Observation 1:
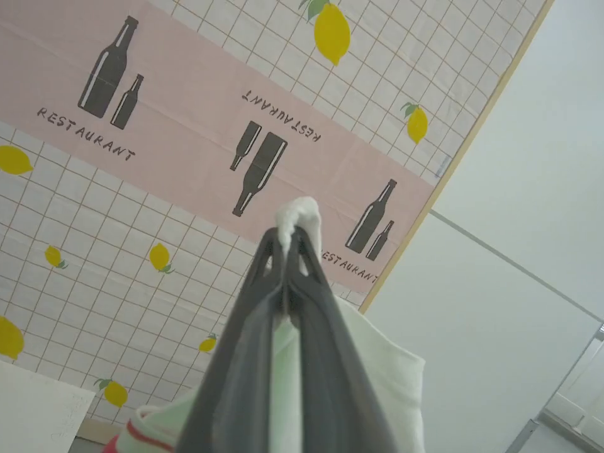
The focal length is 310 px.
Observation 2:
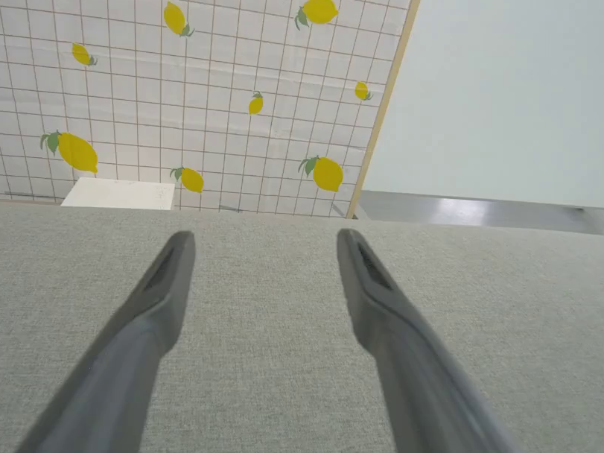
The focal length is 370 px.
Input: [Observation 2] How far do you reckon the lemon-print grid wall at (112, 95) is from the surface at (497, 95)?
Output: 106.4 centimeters
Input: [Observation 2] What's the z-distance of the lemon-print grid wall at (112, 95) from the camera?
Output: 72.3 centimeters
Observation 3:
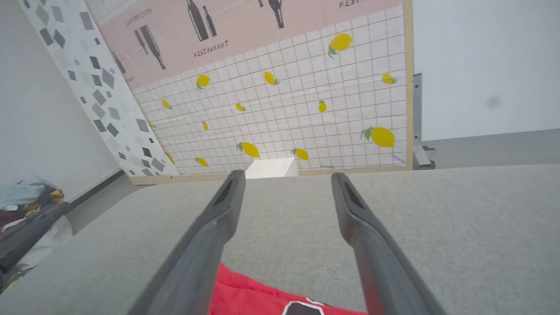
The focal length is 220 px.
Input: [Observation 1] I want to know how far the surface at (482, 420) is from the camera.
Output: 115.6 centimeters
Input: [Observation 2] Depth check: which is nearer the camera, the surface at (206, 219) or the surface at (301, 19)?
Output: the surface at (206, 219)
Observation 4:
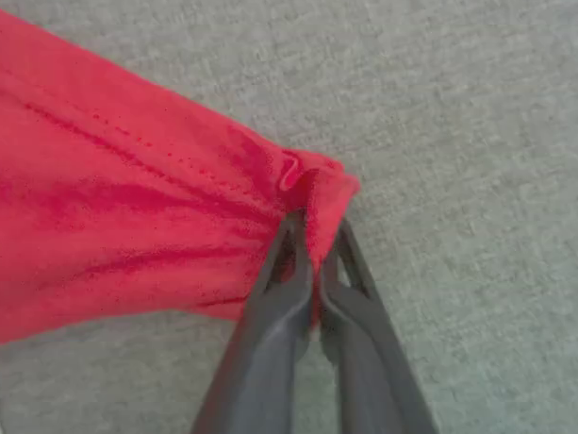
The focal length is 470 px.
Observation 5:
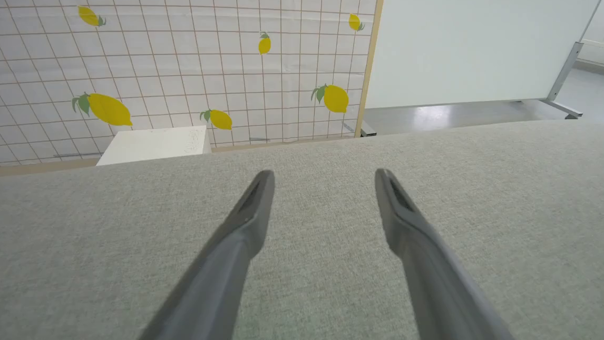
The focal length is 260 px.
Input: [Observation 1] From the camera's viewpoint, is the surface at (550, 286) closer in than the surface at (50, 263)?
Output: no
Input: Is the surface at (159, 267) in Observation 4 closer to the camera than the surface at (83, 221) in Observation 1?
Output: yes
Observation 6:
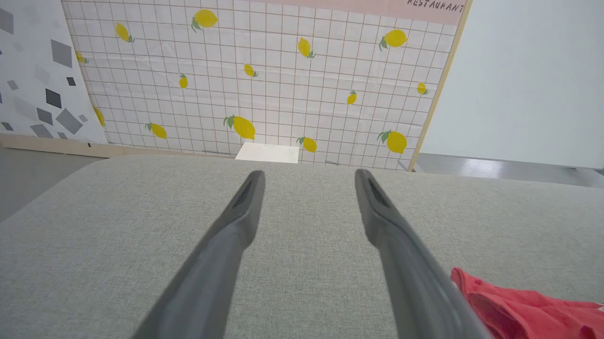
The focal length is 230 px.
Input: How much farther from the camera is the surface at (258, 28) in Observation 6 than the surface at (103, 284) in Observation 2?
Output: 47.1 centimeters
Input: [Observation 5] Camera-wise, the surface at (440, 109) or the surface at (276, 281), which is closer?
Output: the surface at (276, 281)
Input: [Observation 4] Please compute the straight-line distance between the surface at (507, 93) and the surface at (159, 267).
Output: 8.3 centimeters
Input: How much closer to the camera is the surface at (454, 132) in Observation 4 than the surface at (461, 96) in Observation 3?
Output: 72.5 centimeters
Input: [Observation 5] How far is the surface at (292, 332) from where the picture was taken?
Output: 12.1 centimeters
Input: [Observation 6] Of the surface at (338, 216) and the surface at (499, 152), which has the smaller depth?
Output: the surface at (338, 216)
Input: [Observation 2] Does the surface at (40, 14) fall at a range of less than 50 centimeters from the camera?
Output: no
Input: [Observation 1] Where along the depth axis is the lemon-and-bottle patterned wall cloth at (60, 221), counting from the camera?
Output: 56.4 centimeters
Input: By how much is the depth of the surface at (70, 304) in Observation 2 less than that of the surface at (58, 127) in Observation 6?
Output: 70.1 centimeters
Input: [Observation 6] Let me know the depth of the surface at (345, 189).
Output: 34.6 centimeters
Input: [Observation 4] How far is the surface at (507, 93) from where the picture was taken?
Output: 9.8 centimeters
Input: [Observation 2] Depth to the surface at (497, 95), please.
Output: 114.0 centimeters
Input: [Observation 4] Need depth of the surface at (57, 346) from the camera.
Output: 10.3 centimeters
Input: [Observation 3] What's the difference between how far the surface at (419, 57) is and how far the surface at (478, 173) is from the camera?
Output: 48.5 centimeters
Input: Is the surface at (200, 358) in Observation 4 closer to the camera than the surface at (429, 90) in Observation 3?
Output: yes
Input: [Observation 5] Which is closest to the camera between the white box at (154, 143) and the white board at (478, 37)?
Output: the white box
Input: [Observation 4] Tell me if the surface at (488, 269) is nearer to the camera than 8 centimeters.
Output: no
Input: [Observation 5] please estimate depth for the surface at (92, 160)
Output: 72.0 centimeters
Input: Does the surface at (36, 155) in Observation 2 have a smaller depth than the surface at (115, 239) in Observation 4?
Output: no
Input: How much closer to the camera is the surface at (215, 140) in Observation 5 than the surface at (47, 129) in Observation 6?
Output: 17.2 centimeters
